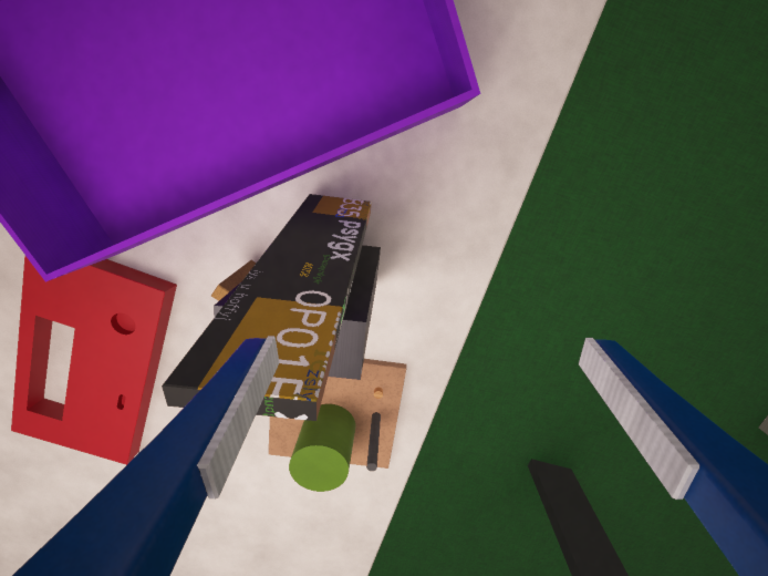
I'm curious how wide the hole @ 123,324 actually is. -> 2.1 centimeters
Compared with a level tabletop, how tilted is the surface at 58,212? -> 90°
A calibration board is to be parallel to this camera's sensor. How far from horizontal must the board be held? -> 21°
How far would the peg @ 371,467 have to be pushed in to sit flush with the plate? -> 6.2 centimeters
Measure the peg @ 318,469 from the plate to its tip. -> 5.3 centimeters
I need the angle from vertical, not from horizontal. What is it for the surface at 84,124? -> 90°
